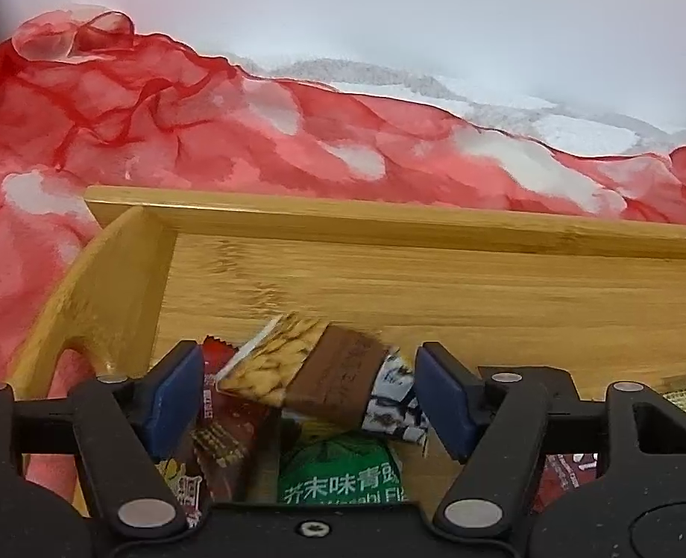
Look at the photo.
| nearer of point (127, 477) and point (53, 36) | point (127, 477) |
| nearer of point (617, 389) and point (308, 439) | point (617, 389) |
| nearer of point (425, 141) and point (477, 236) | point (477, 236) |
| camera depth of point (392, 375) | 0.176 meters |
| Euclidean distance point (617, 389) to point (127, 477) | 0.086 meters |
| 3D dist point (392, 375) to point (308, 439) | 0.033 meters |
